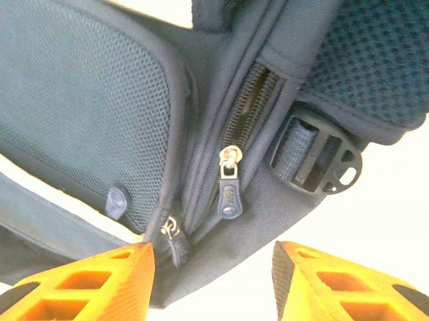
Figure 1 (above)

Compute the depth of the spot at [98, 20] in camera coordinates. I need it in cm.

The spot at [98, 20] has a depth from the camera of 9.8cm.

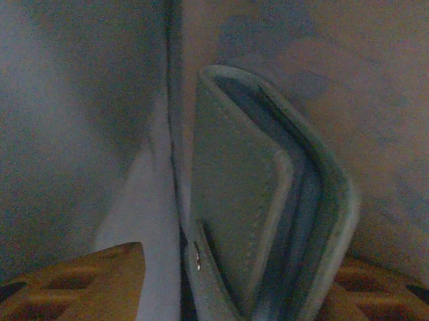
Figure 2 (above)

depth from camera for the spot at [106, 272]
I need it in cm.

Seen from the camera, the spot at [106, 272] lies at a depth of 6.9cm.

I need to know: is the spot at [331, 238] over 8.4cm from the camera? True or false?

false

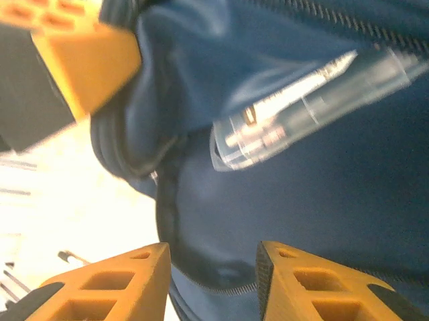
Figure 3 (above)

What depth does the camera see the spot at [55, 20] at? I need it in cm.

Seen from the camera, the spot at [55, 20] lies at a depth of 10.0cm.

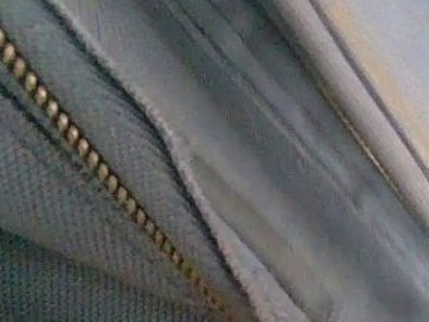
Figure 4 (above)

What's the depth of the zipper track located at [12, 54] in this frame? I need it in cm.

Seen from the camera, the zipper track located at [12, 54] lies at a depth of 6.9cm.

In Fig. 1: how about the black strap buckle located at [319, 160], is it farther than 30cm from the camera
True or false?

false

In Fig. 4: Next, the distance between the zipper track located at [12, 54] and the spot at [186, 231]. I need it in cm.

From the zipper track located at [12, 54] to the spot at [186, 231] it is 2.8cm.

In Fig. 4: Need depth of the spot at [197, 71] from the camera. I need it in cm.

The camera is separated from the spot at [197, 71] by 8.7cm.

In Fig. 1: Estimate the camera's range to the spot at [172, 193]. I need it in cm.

The camera is separated from the spot at [172, 193] by 12.2cm.

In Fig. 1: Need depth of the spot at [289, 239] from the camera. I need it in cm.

The spot at [289, 239] lies at roughly 17.2cm from the camera.

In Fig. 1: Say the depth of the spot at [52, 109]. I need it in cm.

Along the camera's viewing axis, the spot at [52, 109] is 12.6cm out.

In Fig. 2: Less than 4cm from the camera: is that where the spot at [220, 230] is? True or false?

false

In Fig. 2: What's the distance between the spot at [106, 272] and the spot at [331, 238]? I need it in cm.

The distance from the spot at [106, 272] to the spot at [331, 238] is 5.6cm.

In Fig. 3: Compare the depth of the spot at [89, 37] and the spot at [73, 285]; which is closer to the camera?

Comparing the spot at [89, 37] and the spot at [73, 285], the smaller distance from the camera belongs to the spot at [73, 285].

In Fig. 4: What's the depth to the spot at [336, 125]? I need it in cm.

The depth of the spot at [336, 125] is 9.6cm.

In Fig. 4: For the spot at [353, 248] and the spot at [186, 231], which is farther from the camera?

Of the two, the spot at [353, 248] and the spot at [186, 231], the farther is the spot at [353, 248].

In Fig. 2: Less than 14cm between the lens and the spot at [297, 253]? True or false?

true

